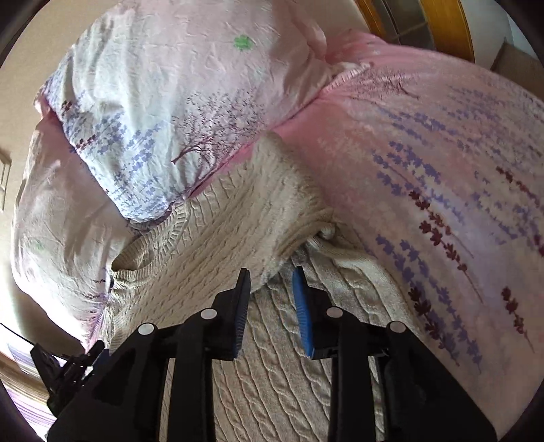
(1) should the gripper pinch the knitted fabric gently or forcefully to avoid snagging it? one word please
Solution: gently
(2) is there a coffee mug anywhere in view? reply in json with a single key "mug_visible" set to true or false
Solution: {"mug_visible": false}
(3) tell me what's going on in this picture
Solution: a beige knitted garment is lying partly folded on a bed with a pink floral sheet. pillows or bedding with a purplish floral print are bunched up beside it. the black fingers of a gripper reach in from the bottom, right by the knit fabric.
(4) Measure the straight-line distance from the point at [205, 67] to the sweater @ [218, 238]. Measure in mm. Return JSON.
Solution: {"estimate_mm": 198}
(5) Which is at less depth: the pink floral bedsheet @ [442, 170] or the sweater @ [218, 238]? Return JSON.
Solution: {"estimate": "pink floral bedsheet"}
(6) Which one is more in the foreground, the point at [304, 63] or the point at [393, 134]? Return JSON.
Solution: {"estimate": "point at [393, 134]"}
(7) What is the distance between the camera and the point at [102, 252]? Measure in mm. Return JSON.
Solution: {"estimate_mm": 278}
